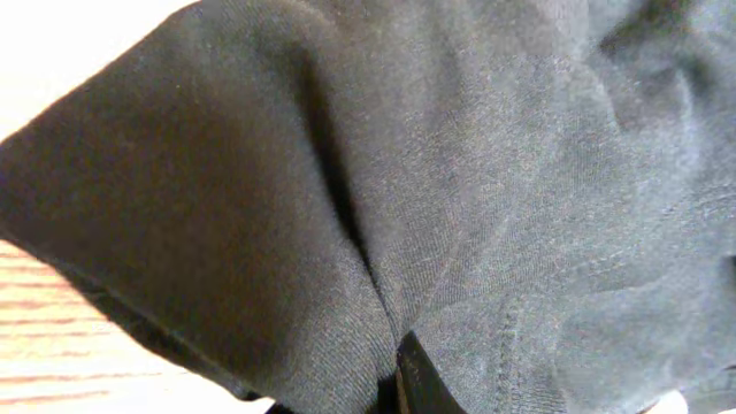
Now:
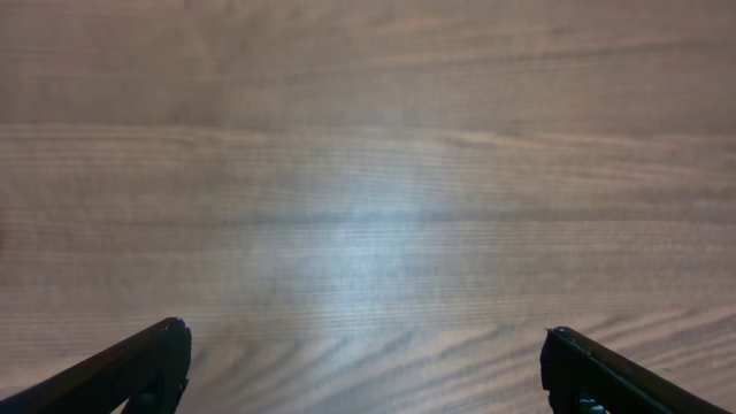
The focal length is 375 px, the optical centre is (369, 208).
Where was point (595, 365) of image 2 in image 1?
on the gripper
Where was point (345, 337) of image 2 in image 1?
out of view
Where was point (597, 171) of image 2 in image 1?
out of view
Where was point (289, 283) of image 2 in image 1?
out of view
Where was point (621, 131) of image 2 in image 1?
out of view
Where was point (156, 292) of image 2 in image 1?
out of view
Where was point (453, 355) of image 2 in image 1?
out of view
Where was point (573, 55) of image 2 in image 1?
out of view
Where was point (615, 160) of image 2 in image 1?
out of view
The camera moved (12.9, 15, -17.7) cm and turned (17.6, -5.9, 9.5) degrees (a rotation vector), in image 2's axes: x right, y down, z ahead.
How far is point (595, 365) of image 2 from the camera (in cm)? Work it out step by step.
Match in image 1: it moves with the camera, so can't triangulate
Depth by eye: about 7.4 cm
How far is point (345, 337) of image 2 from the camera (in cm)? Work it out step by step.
Match in image 1: out of view, so can't triangulate
Depth by eye: about 26.3 cm
